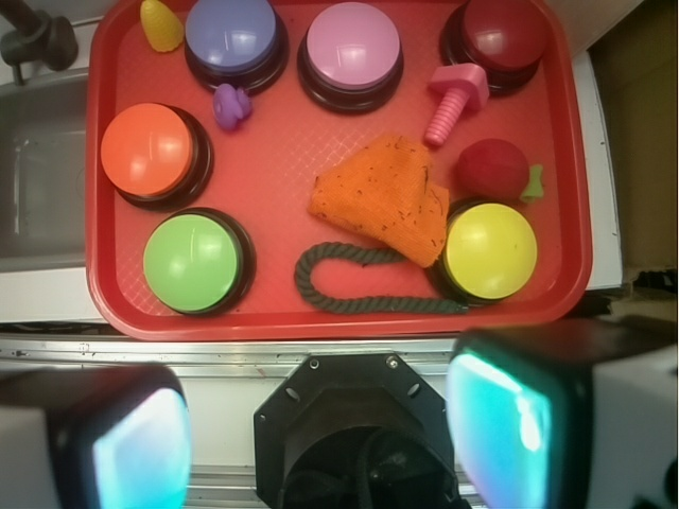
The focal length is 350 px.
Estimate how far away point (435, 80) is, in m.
0.27
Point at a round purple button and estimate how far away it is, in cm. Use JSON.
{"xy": [232, 35], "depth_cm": 25.8}
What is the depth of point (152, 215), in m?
0.29
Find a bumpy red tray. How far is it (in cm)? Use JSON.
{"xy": [286, 309], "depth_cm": 28.9}
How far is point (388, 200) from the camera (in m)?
0.26
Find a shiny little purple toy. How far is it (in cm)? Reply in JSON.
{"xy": [230, 105], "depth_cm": 27.3}
